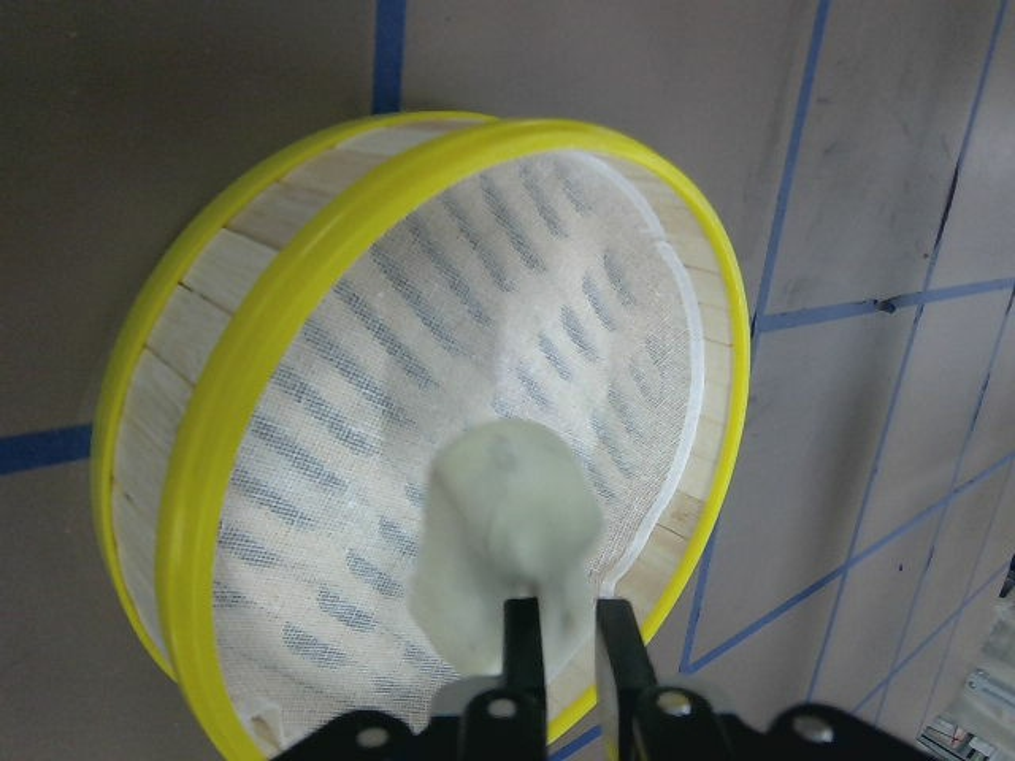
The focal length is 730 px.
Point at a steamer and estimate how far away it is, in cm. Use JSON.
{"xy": [417, 278], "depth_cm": 21.2}
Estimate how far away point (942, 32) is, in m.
0.443
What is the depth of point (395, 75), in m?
0.217
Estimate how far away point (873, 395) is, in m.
0.550
